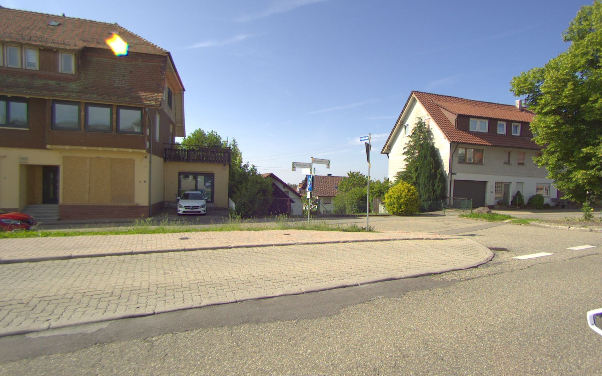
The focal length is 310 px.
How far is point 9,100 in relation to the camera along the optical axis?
57.0ft

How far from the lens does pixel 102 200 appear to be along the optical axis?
18.6 meters

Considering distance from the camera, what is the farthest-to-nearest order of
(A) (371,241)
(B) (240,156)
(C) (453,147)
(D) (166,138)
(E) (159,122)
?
(B) (240,156)
(C) (453,147)
(D) (166,138)
(E) (159,122)
(A) (371,241)

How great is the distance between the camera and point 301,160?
1232 centimetres

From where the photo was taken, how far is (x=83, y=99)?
58.1ft

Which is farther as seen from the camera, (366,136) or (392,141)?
(392,141)

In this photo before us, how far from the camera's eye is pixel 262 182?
23163mm

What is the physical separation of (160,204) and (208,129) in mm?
25943

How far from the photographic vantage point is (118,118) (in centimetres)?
1827

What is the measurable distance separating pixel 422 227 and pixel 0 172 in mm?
23090

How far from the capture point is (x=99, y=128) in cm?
1797

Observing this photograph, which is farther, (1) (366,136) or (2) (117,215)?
(2) (117,215)

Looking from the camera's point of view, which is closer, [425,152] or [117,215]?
[117,215]

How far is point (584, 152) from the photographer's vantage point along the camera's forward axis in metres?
16.1

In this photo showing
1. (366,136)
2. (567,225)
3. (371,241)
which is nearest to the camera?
(371,241)

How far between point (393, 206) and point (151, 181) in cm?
1669

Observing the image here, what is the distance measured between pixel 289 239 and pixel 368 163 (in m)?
5.35

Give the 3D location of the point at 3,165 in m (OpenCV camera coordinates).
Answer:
(-16.88, -1.31, 17.38)

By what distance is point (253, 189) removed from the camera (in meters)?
20.1

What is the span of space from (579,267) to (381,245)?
408 cm

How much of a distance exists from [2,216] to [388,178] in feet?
97.4

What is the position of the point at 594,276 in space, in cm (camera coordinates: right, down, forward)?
(547, 156, 579)

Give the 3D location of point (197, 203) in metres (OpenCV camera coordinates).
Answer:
(-6.85, 0.83, 20.04)
